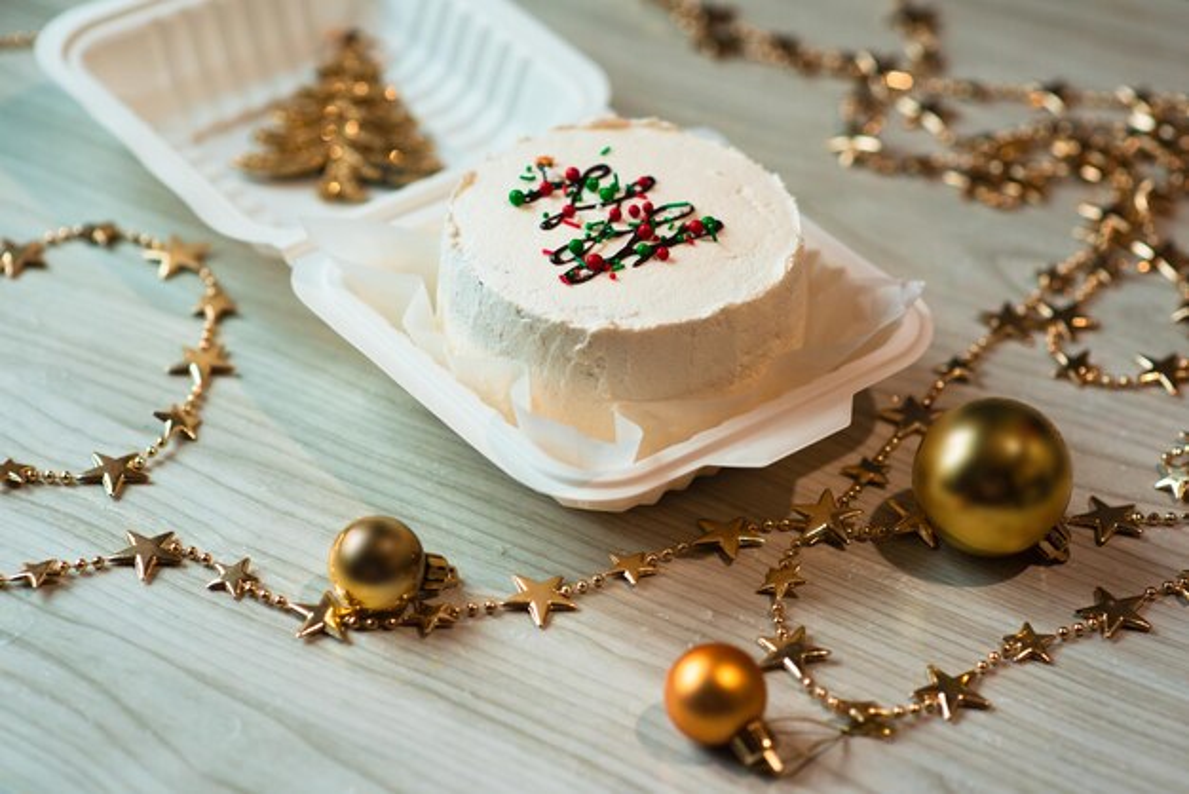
<question>How far is the white bento cake at (622, 266) from me, looking through this camera? Report lengths in centimeters. Tell me briefly.</question>
<answer>56 centimeters from the camera.</answer>
<question>Estimate how far the large gold bauble at (992, 477) lies from the white parchment paper liner at (637, 424) in the physical scene. Report lengths in centimeters. Tell me briefly.</question>
<answer>roughly 10 centimeters</answer>
<question>Is the large gold bauble at (992, 477) more than 2 centimeters in width?</question>
<answer>yes</answer>
<question>What width must the gripper clear to close on the white bento cake at (622, 266)? Report lengths in centimeters. Tell me briefly.</question>
<answer>Looks like 10 centimeters.</answer>
<question>Teleop here, how wide is the gold star bead at (540, 599) so I can set the jaws? Report lengths in centimeters. Tell me briefly.</question>
<answer>I'd say 2 centimeters.</answer>
<question>Jaw opening for the golden glitter christmas tree ornament at (344, 130)? Report lengths in centimeters. Tell me briefly.</question>
<answer>My estimate is 6 centimeters.</answer>
